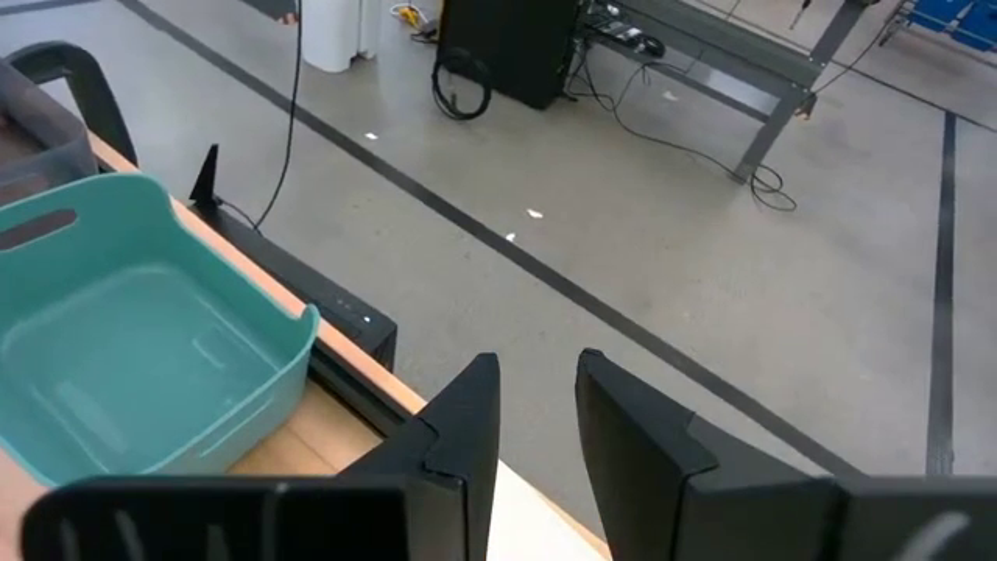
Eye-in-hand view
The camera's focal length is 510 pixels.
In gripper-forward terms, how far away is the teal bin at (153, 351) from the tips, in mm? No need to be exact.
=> 207
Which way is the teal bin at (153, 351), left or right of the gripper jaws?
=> left
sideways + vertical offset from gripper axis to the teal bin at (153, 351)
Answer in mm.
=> 244 left and 109 down
